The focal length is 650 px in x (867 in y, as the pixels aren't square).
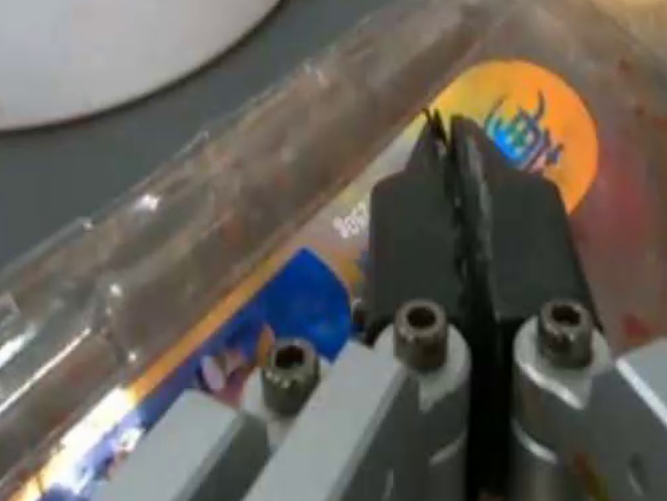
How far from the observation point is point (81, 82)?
0.630ft

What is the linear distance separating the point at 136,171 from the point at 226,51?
4.5 cm

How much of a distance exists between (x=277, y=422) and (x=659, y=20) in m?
0.165

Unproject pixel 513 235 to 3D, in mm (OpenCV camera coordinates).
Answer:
(30, -2, 106)

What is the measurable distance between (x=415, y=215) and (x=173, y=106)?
0.391 ft

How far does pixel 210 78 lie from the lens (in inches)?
8.48

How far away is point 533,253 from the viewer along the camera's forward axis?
10.3cm

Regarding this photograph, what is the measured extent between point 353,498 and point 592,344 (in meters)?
0.040

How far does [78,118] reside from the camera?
0.207 m

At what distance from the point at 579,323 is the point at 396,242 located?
32 mm

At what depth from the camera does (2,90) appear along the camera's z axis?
7.31 inches

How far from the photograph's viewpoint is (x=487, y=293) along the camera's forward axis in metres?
0.098

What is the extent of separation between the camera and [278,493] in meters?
0.068

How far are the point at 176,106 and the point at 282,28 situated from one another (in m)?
0.043

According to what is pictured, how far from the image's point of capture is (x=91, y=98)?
198 mm

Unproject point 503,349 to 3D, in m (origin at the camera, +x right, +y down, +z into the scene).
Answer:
(0.025, 0.011, 0.096)

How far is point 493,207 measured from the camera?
111 mm

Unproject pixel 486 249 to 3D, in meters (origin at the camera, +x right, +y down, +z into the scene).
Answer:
(0.025, 0.000, 0.104)
